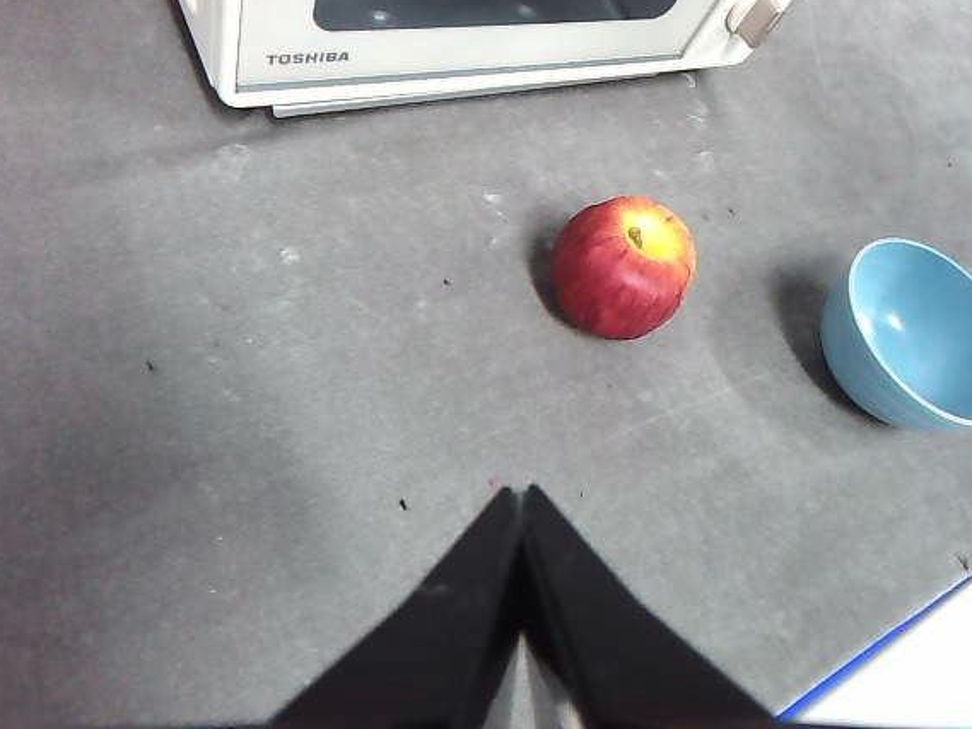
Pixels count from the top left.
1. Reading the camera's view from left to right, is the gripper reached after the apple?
No.
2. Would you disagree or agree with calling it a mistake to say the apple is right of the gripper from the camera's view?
Disagree.
